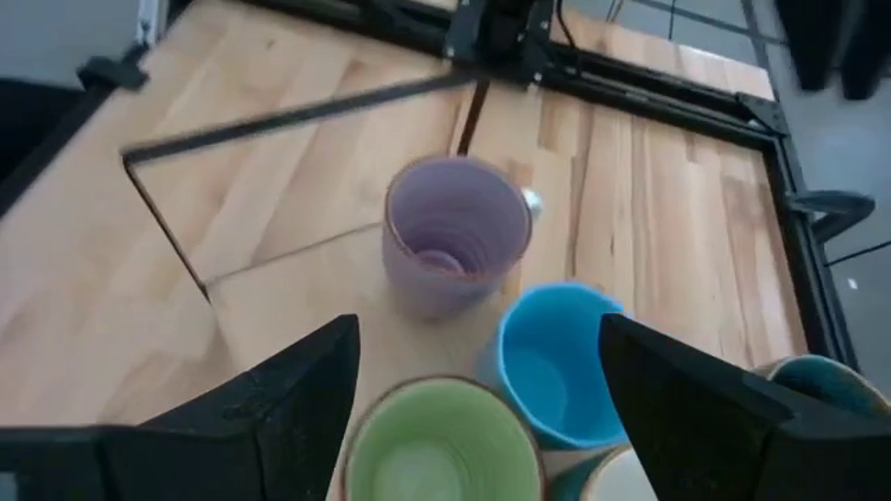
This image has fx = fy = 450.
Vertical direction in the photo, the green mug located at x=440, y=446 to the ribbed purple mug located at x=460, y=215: up.
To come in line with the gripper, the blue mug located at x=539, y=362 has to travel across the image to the left.
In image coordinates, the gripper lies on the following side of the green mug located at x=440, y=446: right.
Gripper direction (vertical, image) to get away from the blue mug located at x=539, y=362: up.
